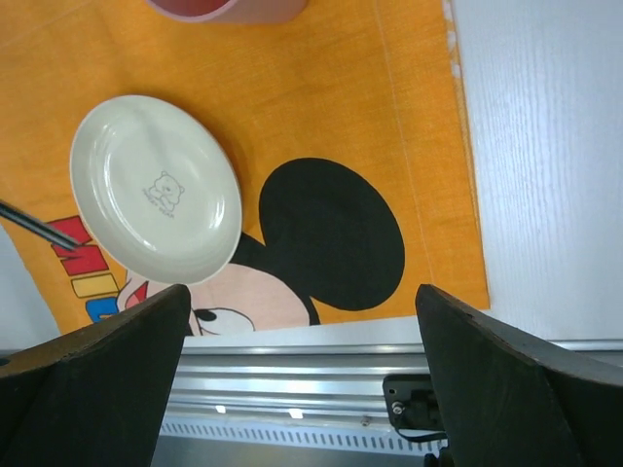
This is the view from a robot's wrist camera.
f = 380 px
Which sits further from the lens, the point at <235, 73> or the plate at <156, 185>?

The plate at <156, 185>.

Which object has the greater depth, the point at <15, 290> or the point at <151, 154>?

The point at <15, 290>.

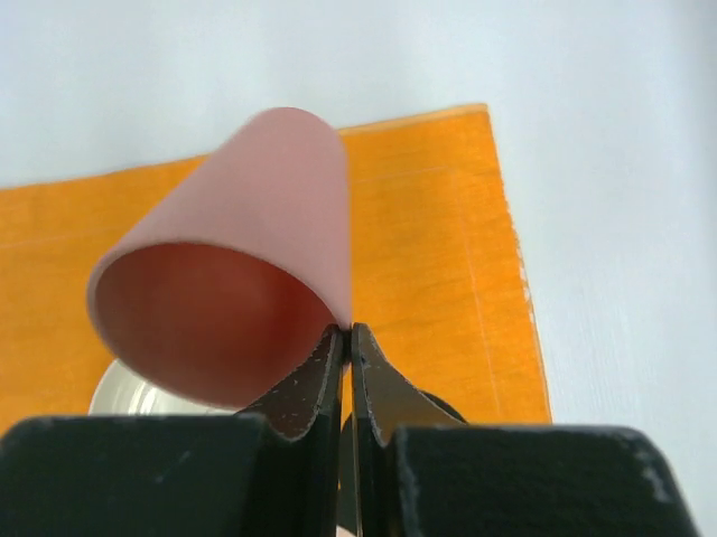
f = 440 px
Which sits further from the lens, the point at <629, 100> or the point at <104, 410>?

The point at <629, 100>.

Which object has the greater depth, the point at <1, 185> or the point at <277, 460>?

The point at <1, 185>.

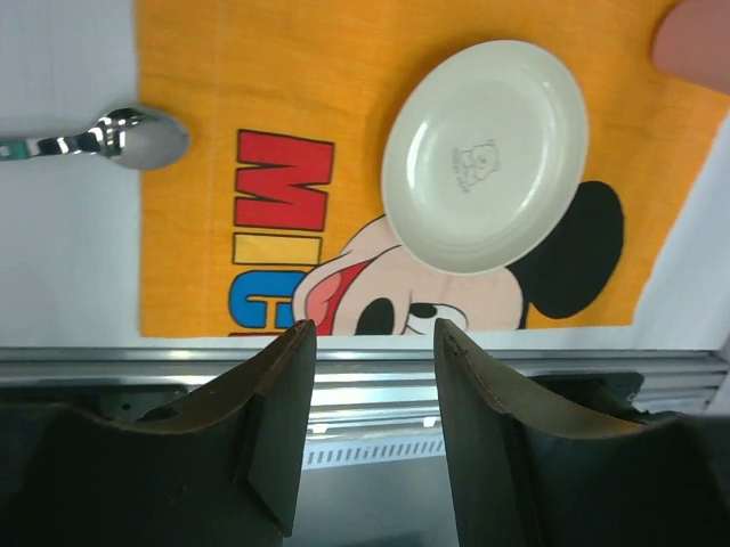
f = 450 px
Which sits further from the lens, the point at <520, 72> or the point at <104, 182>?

The point at <520, 72>.

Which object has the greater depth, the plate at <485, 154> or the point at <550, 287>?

The point at <550, 287>.

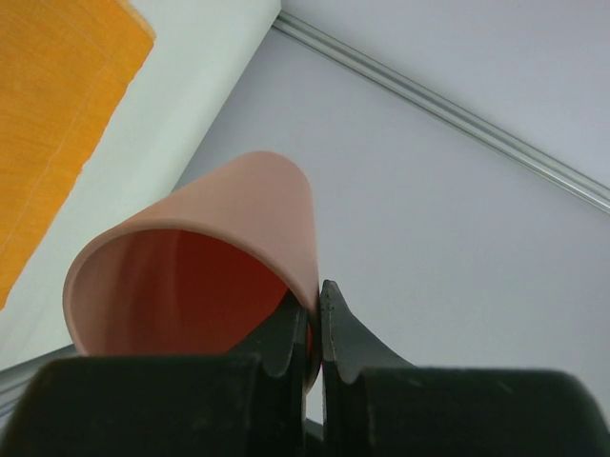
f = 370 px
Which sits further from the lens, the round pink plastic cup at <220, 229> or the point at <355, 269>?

The point at <355, 269>.

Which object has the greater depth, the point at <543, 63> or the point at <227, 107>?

The point at <227, 107>.

